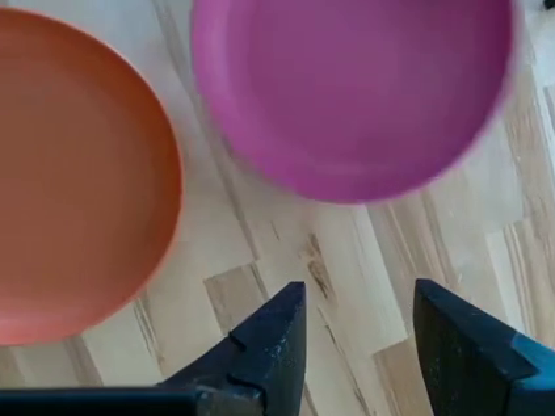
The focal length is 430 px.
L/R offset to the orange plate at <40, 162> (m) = left 0.196
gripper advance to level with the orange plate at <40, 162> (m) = 0.176
